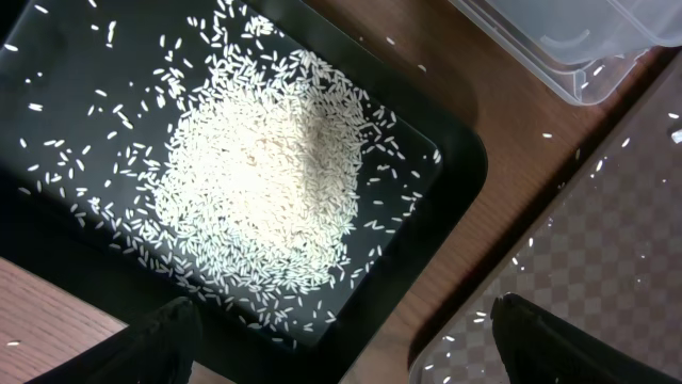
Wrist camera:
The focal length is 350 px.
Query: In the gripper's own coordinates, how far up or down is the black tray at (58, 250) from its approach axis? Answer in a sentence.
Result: In the gripper frame, the vertical correction needed to align with the black tray at (58, 250) is 4.2 centimeters down.
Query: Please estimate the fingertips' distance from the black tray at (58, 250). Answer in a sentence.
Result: The Euclidean distance from the gripper fingertips to the black tray is 18.8 centimeters.
